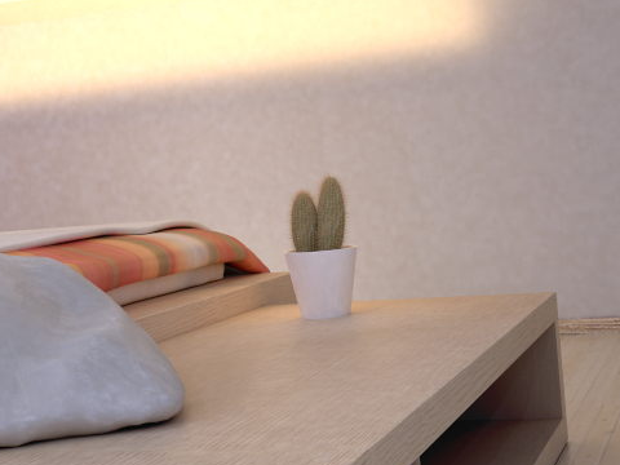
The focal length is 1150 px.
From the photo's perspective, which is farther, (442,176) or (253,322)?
(442,176)

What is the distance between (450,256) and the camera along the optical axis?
3825 mm

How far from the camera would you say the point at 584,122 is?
11.9 feet

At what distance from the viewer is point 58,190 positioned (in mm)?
4339

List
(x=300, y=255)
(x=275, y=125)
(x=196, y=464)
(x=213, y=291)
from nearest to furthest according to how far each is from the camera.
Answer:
(x=196, y=464) → (x=300, y=255) → (x=213, y=291) → (x=275, y=125)

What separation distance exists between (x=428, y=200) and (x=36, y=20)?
1.64 m

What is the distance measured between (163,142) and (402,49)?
3.12 feet

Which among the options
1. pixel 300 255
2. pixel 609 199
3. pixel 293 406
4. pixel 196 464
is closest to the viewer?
pixel 196 464

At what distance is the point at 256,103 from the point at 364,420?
2832 mm

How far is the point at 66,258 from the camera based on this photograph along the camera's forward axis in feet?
6.87

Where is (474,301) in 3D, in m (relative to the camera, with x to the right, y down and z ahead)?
(0.33, 0.14, 2.28)

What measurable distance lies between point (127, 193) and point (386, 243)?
100 cm

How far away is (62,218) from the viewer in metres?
4.34

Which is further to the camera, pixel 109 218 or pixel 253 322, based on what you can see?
pixel 109 218

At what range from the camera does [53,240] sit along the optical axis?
7.19 feet

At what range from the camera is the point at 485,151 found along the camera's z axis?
12.3 ft

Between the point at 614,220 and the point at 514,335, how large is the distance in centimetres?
186

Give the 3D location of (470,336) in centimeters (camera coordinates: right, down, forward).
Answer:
(26, 17, 183)

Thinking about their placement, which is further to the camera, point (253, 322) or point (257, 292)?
point (257, 292)

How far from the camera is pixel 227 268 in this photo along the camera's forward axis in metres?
2.82

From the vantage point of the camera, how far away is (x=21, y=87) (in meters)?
4.36

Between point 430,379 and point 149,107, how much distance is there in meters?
2.86

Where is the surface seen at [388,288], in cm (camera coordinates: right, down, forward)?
(27, 19, 391)
